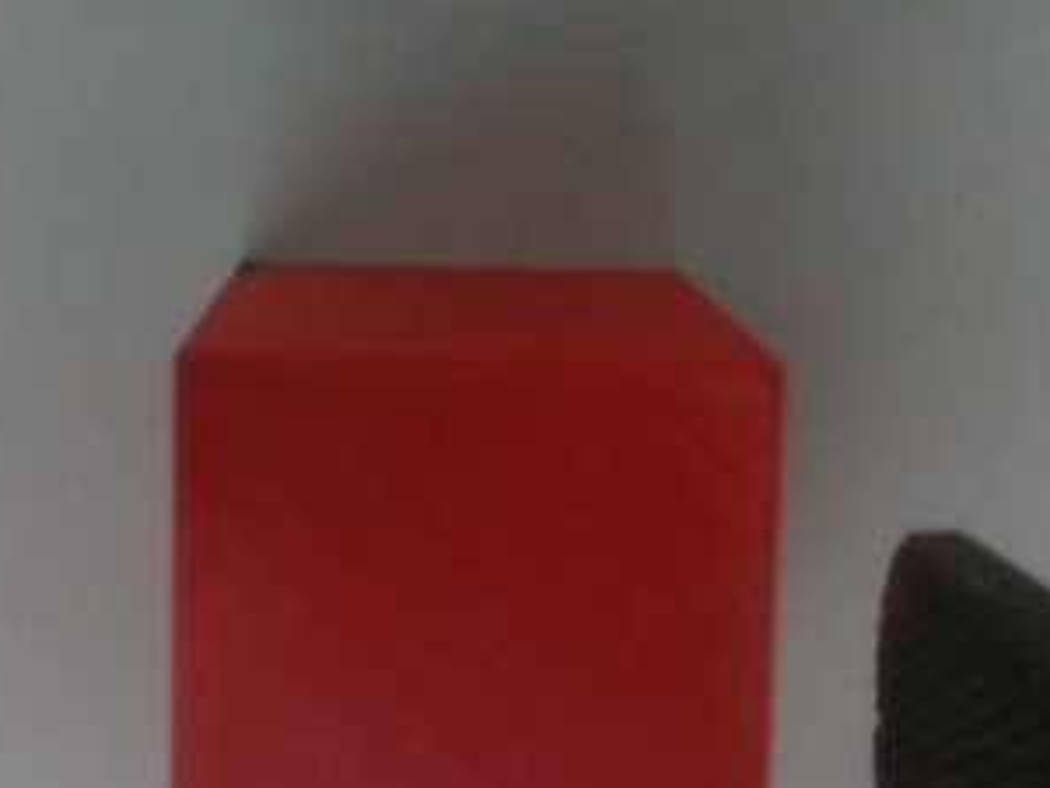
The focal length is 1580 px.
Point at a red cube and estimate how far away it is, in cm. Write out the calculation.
Location: (470, 579)
Endpoints: (176, 579), (775, 579)
Size in the image = 775 − 176 = 599 px
Actual size ≈ 5.1 cm
Distance from the camera = focal length × actual size / size in the image = 1580 × 5.1 / 599 = 13.5 cm
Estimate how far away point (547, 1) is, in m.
0.168
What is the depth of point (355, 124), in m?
0.171
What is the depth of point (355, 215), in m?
0.172
